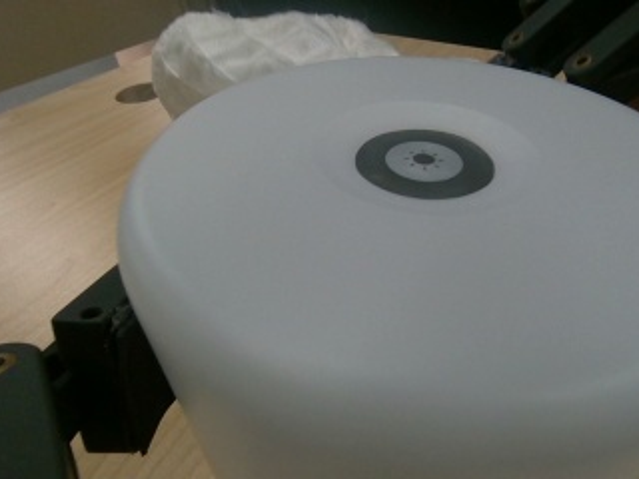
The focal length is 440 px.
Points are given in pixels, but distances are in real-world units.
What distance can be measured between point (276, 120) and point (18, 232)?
0.26m

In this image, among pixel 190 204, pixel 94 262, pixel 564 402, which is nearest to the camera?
pixel 564 402

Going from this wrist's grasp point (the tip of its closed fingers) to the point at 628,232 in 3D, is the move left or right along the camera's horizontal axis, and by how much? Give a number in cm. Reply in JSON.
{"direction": "right", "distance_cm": 2.3}

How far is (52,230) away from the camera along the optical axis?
27.3 centimetres

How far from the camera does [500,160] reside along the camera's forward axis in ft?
0.22

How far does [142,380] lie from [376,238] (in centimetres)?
5.0

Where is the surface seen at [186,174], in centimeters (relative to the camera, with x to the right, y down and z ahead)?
(-2.1, -1.0, 7.0)

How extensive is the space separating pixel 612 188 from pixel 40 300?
0.825 ft

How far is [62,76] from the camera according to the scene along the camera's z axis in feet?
4.79

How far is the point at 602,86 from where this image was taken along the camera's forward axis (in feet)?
0.38

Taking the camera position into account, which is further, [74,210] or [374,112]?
[74,210]

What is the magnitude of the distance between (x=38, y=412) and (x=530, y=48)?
16.1cm

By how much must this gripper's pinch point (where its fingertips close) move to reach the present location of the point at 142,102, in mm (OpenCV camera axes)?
(-179, -127, 298)

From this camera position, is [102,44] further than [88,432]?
Yes

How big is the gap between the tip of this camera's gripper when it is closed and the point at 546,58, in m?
0.09

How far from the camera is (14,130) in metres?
0.39

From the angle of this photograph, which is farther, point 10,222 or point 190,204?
point 10,222

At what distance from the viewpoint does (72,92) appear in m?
0.44

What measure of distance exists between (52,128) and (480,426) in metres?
0.43

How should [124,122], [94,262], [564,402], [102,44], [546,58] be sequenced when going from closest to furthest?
[564,402]
[546,58]
[94,262]
[124,122]
[102,44]

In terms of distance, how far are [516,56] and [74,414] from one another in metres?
0.16

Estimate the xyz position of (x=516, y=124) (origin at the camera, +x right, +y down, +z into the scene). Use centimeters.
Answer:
(3.5, -2.0, 7.4)

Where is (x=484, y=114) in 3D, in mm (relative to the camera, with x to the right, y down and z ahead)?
(30, -23, 77)

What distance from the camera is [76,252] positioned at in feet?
0.84

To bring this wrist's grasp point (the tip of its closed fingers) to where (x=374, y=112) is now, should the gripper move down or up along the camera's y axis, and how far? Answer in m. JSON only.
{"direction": "up", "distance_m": 0.025}

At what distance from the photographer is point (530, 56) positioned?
0.14 m

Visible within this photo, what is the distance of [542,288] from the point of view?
0.165 feet
